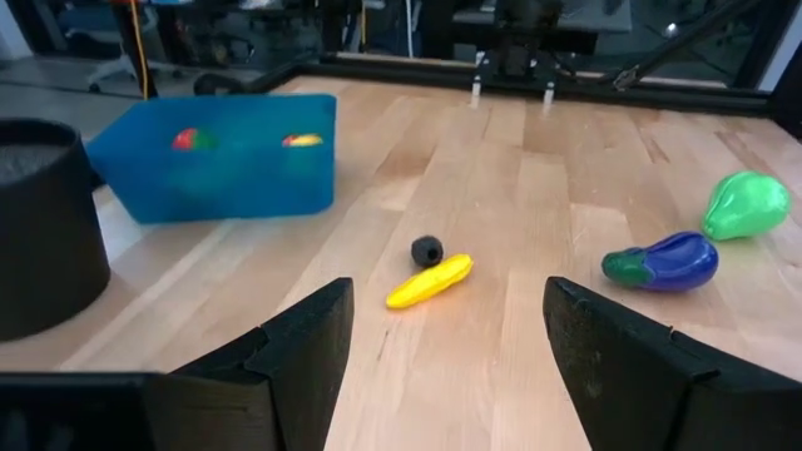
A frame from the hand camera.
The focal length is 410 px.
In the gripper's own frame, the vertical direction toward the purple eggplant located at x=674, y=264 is down.
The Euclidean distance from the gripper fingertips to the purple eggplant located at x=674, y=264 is 21.8 cm.
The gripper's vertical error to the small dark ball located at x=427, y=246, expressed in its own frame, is 5.1 cm down.
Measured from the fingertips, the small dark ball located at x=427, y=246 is 17.1 cm away.
